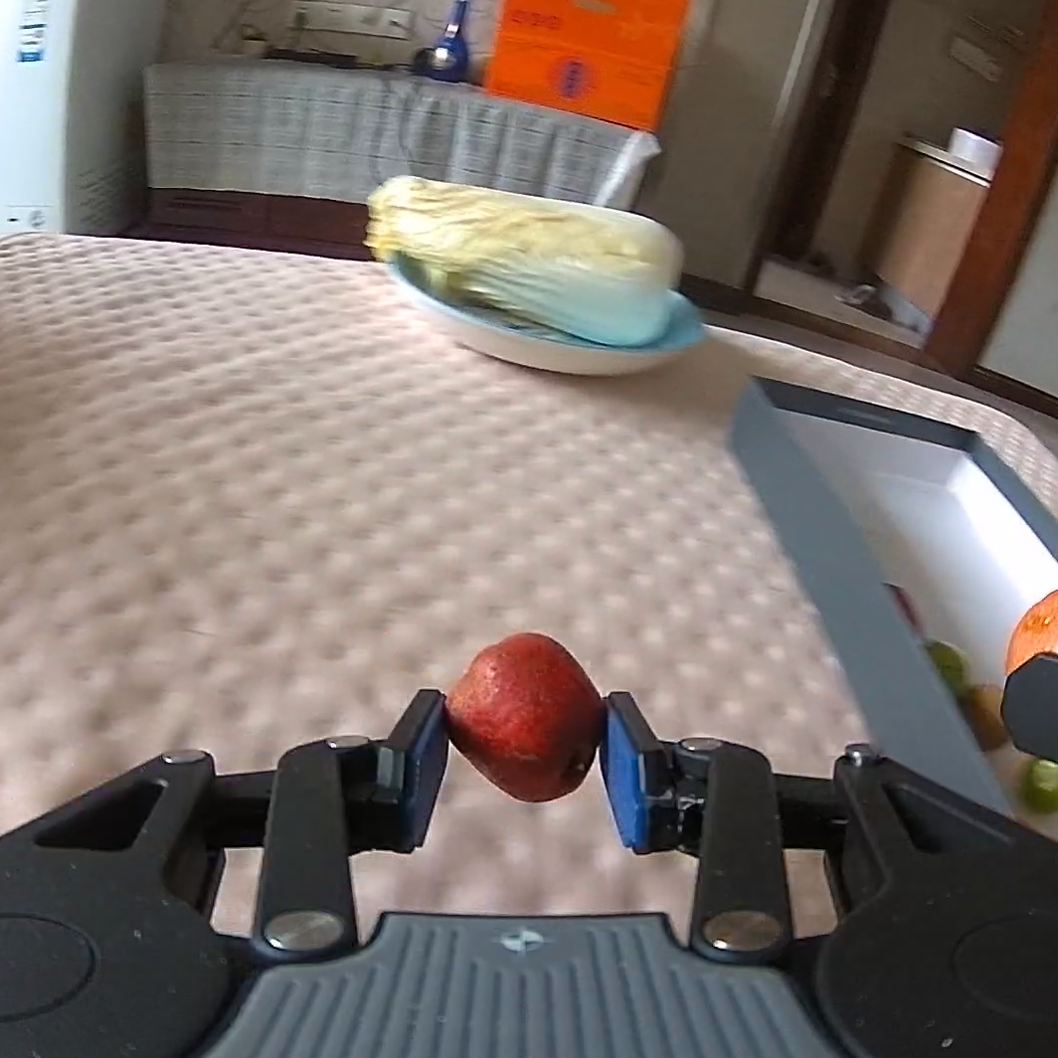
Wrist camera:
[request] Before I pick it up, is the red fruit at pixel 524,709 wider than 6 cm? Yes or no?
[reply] No.
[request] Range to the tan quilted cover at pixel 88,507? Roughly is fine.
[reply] 25 cm.
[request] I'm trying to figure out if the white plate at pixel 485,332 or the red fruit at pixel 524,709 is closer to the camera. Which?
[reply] The red fruit.
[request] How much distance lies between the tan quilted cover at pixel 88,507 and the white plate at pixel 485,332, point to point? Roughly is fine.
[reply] 23 cm.
